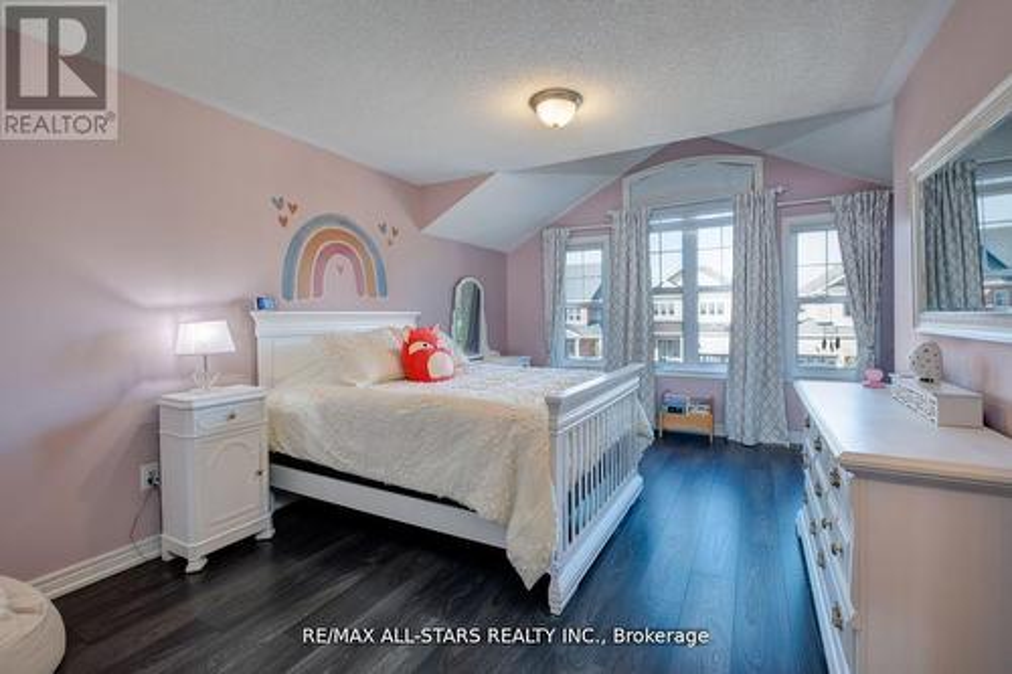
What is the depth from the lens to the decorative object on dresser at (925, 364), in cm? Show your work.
Edge pixels: (926, 340), (926, 382)
Real size across the line of sight ≈ 16.1 cm
Size in pixels = 382 − 340 = 42 px
Focal length ≈ 460 px
Distance from the camera = focal length × real size ÷ size in pixels = 460 × 16.1 ÷ 42 = 176.3 cm
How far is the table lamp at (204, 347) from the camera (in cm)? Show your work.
Edge pixels: (204, 320), (204, 389)
Real size across the line of sight ≈ 33.9 cm
Size in pixels = 389 − 320 = 69 px
Distance from the camera = focal length × real size ÷ size in pixels = 460 × 33.9 ÷ 69 = 226.0 cm
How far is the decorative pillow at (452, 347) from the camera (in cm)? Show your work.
Edge pixels: (440, 327), (461, 372)
Real size across the line of sight ≈ 37.2 cm
Size in pixels = √((461 − 440)² + (372 − 327)²) = 50 px
Distance from the camera = focal length × real size ÷ size in pixels = 460 × 37.2 ÷ 50 = 342.2 cm
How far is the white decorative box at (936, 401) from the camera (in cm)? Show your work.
Edge pixels: (891, 394), (983, 412)
Real size across the line of sight ≈ 29.8 cm
Size in pixels = √((983 − 891)² + (412 − 394)²) = 94 px
Distance from the camera = focal length × real size ÷ size in pixels = 460 × 29.8 ÷ 94 = 145.8 cm
